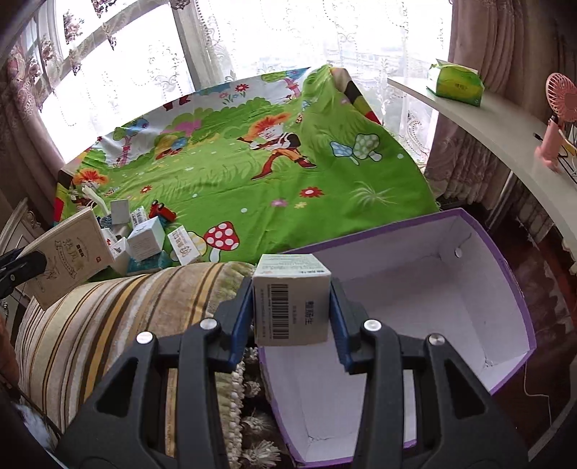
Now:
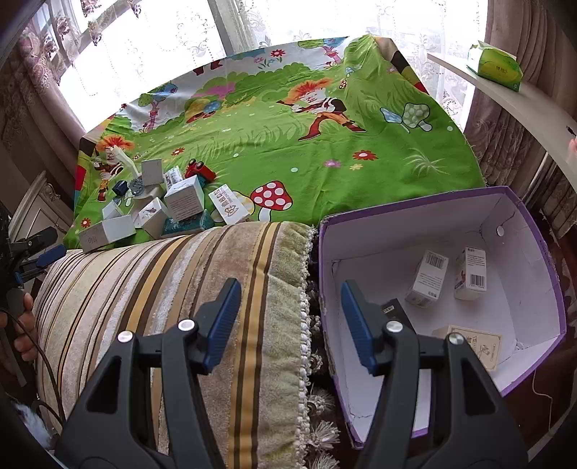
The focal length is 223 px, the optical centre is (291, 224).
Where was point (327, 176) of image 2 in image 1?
[273, 215]
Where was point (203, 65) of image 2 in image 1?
[173, 101]
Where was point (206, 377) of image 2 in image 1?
hidden
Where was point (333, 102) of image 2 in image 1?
[288, 137]
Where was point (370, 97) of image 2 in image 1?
[322, 132]
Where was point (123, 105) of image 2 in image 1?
[99, 138]
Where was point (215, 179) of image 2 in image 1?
[175, 219]
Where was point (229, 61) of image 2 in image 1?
[197, 96]
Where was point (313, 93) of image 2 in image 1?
[272, 128]
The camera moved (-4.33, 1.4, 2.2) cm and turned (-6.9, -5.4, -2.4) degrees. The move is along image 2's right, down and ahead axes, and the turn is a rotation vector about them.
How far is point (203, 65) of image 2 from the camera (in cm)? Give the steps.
In image 1: (173, 101)
Lens distortion: too large to triangulate
Estimated depth ~ 55.6 cm
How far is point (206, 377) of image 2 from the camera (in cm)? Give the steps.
In image 1: hidden, so can't triangulate
Estimated depth ~ 9.6 cm
